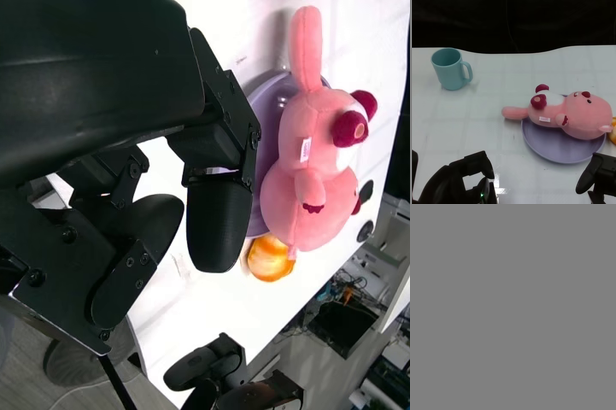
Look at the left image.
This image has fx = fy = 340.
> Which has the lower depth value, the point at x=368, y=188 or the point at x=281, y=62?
point at x=281, y=62
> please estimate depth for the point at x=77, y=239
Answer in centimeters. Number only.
8.5
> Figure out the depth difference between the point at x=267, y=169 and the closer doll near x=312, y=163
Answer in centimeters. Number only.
6.7
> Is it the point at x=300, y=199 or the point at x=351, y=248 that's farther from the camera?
point at x=351, y=248
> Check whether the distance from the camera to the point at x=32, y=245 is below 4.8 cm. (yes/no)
no
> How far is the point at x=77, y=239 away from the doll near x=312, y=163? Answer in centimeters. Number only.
27.3
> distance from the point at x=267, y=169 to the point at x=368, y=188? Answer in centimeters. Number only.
37.7
